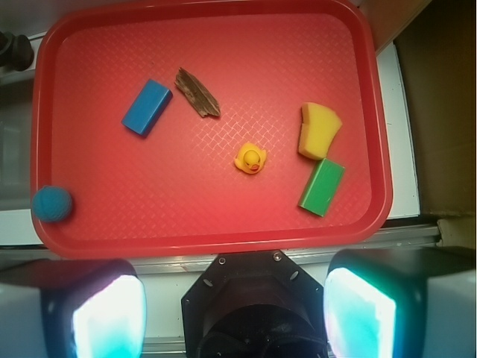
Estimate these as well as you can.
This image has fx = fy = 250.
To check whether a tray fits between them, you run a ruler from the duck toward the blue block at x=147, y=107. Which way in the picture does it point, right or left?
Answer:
left
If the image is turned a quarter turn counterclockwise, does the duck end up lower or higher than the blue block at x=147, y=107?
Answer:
higher
